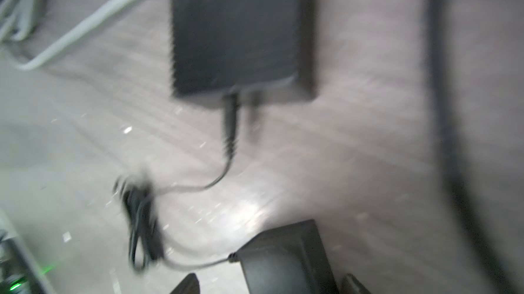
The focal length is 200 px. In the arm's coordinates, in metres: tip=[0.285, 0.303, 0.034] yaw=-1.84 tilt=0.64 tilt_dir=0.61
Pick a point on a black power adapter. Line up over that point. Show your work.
Black power adapter: at (289, 292)
Where the gripper would land: (268, 283)
Offset right in the image ≈ 0.013 m
Offset up in the image ≈ 0.004 m
Image right, in the arm's axes = (cos(yaw), sin(yaw)) = (cos(-1.84), sin(-1.84)) = (-0.266, -0.964)
Image up, in the arm's axes = (-sin(yaw), cos(yaw)) = (0.964, -0.266)
Move = offset right × image right + offset up × image up = 0.013 × (-0.266, -0.964) + 0.004 × (0.964, -0.266) = (0.000, -0.014) m
Goal = tip + move = (0.285, 0.303) + (0.000, -0.014) = (0.285, 0.289) m
Distance to move = √(0.000² + (-0.014)²) = 0.014 m
Lined up before the move (within 0.02 m)? 0.014 < 0.02, so yes
